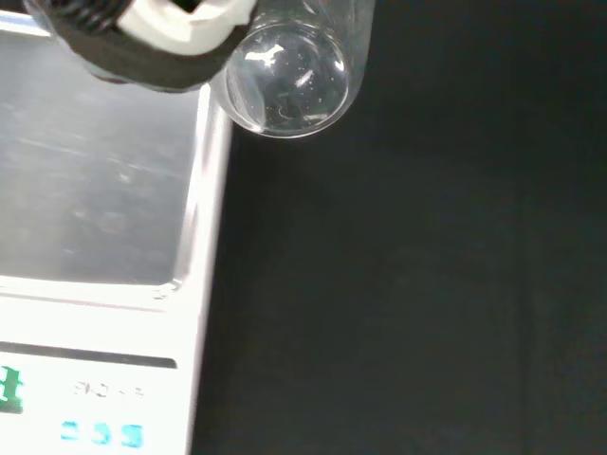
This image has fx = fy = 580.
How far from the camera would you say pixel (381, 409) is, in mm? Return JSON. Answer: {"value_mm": 353}
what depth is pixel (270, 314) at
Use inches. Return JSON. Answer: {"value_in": 14.3}
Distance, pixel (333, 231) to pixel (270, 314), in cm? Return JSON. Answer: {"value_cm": 7.0}
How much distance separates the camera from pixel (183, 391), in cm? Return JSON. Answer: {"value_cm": 30.3}
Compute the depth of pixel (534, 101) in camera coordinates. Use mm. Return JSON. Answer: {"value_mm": 441}
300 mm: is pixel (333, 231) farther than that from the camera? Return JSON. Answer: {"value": true}
